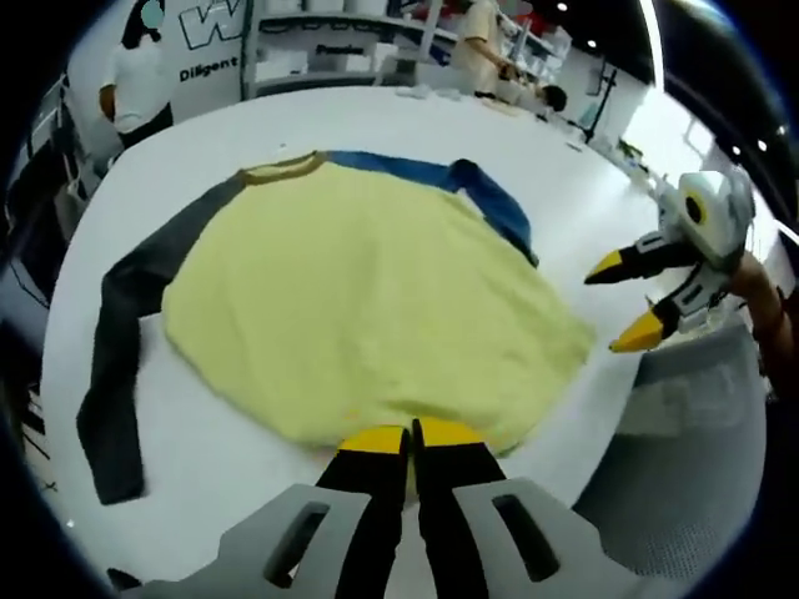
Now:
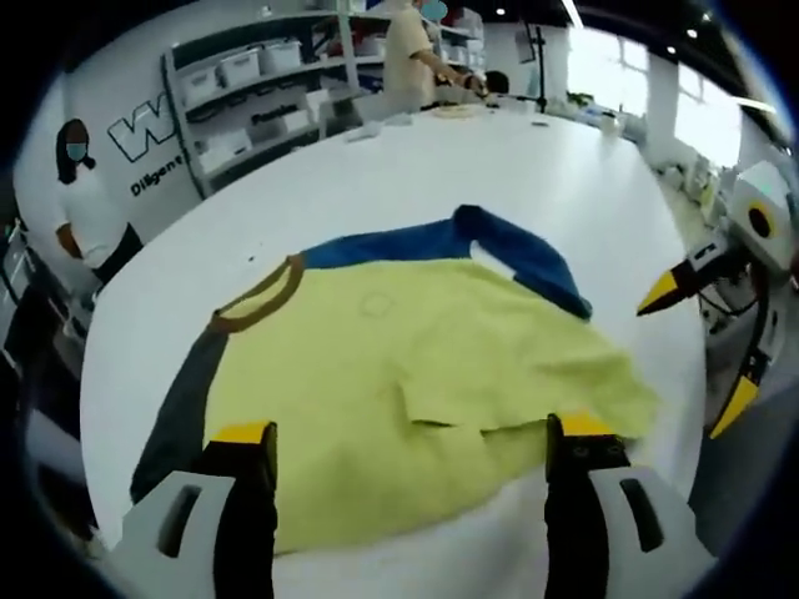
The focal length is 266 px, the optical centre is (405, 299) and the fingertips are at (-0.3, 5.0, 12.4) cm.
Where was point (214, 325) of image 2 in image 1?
[236, 177]
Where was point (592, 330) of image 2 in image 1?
[538, 275]
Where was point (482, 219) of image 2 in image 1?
[475, 172]
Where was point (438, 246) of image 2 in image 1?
[433, 179]
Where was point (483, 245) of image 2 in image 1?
[469, 192]
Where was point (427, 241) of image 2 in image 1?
[426, 174]
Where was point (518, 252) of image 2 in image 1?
[493, 202]
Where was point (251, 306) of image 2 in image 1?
[273, 171]
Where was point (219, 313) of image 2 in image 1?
[243, 171]
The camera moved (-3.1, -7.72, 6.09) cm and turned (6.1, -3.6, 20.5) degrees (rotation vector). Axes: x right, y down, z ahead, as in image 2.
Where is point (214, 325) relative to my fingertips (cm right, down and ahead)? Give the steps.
Same point in image 1: (236, 177)
Lens distortion: too large to triangulate
Depth ≈ 24.6 cm
Right of the camera ≈ -21.8 cm
Down from the camera ≈ 2.9 cm
From the fingertips = (right, down, depth) − fingertips = (-21.8, 2.9, 24.6) − (-0.3, 5.0, 12.4) = (-21.5, -2.1, 12.2) cm
If I closed now, would that point be between the fingertips? no
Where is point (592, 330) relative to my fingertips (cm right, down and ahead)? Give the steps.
Same point in image 1: (538, 275)
Lens distortion: too large to triangulate
Depth ≈ 20.0 cm
Right of the camera ≈ 17.3 cm
Down from the camera ≈ 2.8 cm
From the fingertips = (right, down, depth) − fingertips = (17.3, 2.8, 20.0) − (-0.3, 5.0, 12.4) = (17.6, -2.2, 7.6) cm
If I closed now, would that point be between the fingertips? no
